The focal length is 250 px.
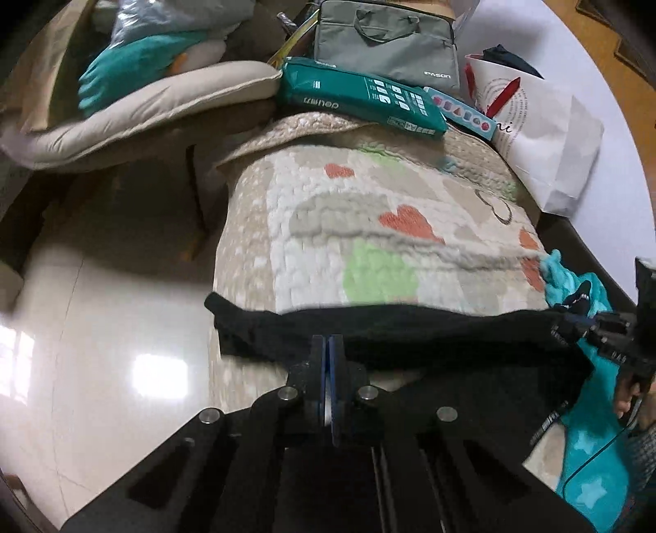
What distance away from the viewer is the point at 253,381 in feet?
0.65

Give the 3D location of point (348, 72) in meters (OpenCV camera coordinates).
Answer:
(0.042, -0.398, 0.374)

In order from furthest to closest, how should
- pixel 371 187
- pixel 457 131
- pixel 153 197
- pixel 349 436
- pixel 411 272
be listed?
pixel 153 197, pixel 457 131, pixel 371 187, pixel 411 272, pixel 349 436

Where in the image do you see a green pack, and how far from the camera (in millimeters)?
[360,98], 351 millimeters

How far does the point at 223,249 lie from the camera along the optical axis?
296 millimetres

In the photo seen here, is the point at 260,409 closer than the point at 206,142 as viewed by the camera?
Yes

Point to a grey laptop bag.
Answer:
(388,42)

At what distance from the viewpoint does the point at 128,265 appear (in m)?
0.52

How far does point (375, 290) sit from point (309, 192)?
0.15 metres

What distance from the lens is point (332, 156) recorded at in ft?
1.21

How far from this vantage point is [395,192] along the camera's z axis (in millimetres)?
359

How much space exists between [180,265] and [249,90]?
457 millimetres

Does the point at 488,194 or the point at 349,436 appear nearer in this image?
the point at 349,436

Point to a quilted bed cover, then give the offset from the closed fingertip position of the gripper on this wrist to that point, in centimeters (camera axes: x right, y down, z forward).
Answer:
[388, 212], offset (8.4, -12.1, 20.1)

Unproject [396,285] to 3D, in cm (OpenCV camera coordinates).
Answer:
(7.7, 1.1, 27.4)

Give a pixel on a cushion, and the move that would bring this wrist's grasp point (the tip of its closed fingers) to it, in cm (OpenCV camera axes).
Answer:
(143, 110), offset (-25.5, -26.5, 9.2)

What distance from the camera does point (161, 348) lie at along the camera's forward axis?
0.47 metres

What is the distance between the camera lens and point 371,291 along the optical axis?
261mm

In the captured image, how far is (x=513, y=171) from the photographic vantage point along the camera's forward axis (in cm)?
51.0

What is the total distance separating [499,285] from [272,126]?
0.45 metres

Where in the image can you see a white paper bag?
(545, 138)

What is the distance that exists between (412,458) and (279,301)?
202mm
